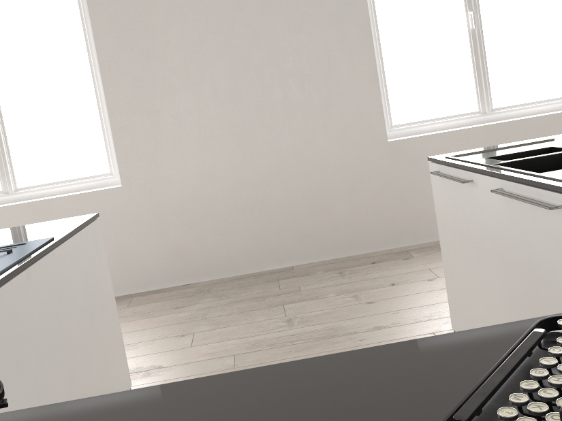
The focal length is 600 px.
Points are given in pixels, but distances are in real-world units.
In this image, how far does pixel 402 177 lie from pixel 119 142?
2165 mm

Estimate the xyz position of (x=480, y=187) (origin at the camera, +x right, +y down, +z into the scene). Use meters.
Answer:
(0.69, -0.08, 2.10)

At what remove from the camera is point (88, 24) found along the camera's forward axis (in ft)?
14.7

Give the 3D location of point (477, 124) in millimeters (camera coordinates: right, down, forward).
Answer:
(1572, -693, 4807)

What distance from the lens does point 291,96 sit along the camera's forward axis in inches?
177

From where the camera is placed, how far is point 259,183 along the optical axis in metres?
4.58

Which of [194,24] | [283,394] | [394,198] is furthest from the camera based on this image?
[394,198]

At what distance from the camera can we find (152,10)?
433 centimetres

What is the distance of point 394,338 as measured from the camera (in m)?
3.02

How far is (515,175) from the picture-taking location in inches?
72.0

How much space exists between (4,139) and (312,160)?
2.38 meters

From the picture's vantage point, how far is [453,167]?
2346mm

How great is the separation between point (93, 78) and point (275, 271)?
6.67ft

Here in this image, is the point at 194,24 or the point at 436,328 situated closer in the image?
the point at 436,328

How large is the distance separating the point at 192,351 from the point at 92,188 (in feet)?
6.45

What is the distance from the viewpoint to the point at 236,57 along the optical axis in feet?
14.5

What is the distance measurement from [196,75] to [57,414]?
3926 mm

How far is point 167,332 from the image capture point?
363 centimetres

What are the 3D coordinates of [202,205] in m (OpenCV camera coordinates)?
(-0.60, -0.04, 4.58)

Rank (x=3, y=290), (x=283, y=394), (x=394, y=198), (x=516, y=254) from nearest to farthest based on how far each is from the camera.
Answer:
(x=283, y=394) < (x=3, y=290) < (x=516, y=254) < (x=394, y=198)

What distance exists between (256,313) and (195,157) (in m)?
1.39

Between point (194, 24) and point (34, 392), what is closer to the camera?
point (34, 392)
